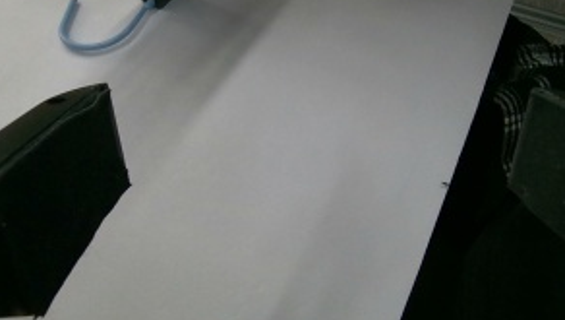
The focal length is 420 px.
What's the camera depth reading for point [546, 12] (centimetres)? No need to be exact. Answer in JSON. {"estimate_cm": 113}
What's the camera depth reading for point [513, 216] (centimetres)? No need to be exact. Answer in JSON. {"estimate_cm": 18}
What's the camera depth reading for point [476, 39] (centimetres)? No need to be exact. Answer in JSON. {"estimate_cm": 24}
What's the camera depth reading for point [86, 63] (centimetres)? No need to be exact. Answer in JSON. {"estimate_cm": 25}
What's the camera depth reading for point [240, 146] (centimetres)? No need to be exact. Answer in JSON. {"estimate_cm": 21}
